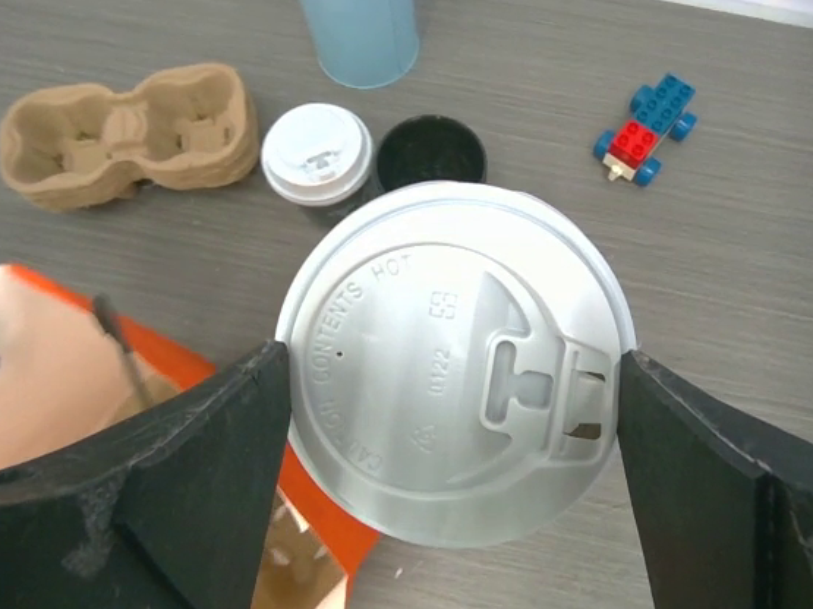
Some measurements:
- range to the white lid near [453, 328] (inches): 5.6
